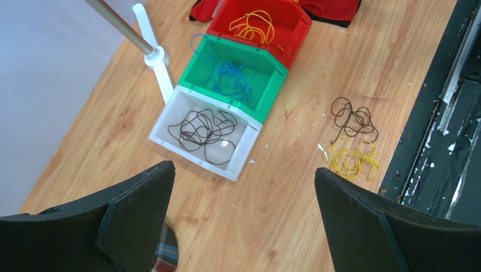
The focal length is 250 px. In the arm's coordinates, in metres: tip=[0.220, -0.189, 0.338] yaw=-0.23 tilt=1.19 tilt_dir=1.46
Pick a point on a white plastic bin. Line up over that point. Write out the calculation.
White plastic bin: at (188, 101)
Going straight down, the gripper lands at: (293, 200)
Gap right in the image ≈ -0.204 m
Gap up in the image ≈ 0.194 m
Image right, in the arm's axes = (cos(yaw), sin(yaw)) = (cos(-0.23), sin(-0.23)) = (0.974, -0.228)
Image up, in the arm's axes = (-sin(yaw), cos(yaw)) = (0.228, 0.974)
Move = gap right * image right + gap up * image up = -0.204 * (0.974, -0.228) + 0.194 * (0.228, 0.974) = (-0.154, 0.235) m
New position = tip + move = (0.220, -0.189) + (-0.154, 0.235) = (0.066, 0.046) m
Length of the move = sqrt((-0.154)^2 + 0.235^2) = 0.281 m
Lined up before the move (within 0.02 m)? 0.281 >= 0.02, so no
